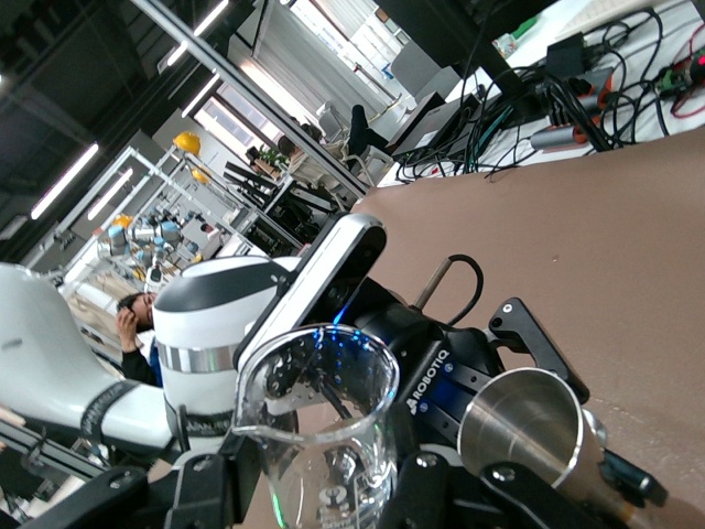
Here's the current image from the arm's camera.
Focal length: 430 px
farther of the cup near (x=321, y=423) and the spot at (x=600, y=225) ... the spot at (x=600, y=225)
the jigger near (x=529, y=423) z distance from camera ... 7.3 inches
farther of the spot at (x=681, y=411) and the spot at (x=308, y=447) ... the spot at (x=681, y=411)
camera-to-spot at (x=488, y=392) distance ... 7.7 inches
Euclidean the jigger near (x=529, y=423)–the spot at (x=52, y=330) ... 15.6 inches
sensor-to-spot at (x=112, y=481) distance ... 4.1 inches
